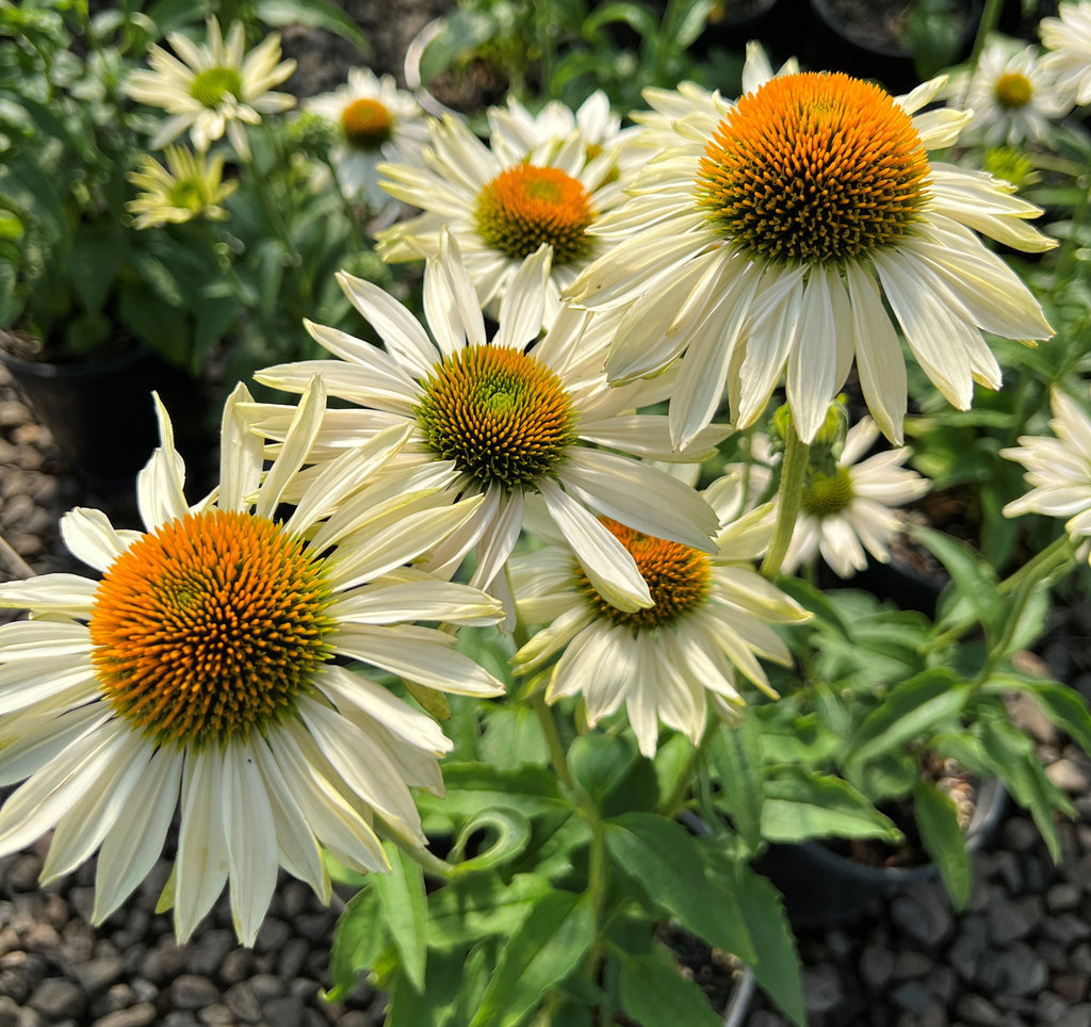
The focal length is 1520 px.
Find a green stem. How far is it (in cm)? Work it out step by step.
Pixel: (786, 500)
Edges: (772, 580), (790, 418)
Apparent span = √((790 - 772)² + (580 - 418)²) = 163 px
Physical span ≈ 4.1 cm
Depth = focal length × physical span / apparent span = 1520 × 4.1 / 163 = 38.2 cm
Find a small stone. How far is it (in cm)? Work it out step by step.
Pixel: (924, 914)
Edges: (894, 898), (951, 930)
Apparent span = √((951 - 894)² + (930 - 898)²) = 65 px
Physical span ≈ 2.8 cm
Depth = focal length × physical span / apparent span = 1520 × 2.8 / 65 = 65.5 cm
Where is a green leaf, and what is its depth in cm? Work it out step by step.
Pixel: (771, 943)
Edges: (745, 865), (800, 1026)
Apparent span = √((800 - 745)² + (1026 - 865)²) = 170 px
Physical span ≈ 5.3 cm
Depth = focal length × physical span / apparent span = 1520 × 5.3 / 170 = 47.4 cm
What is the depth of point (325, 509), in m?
0.355
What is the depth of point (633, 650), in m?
0.418
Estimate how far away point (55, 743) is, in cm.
35.6
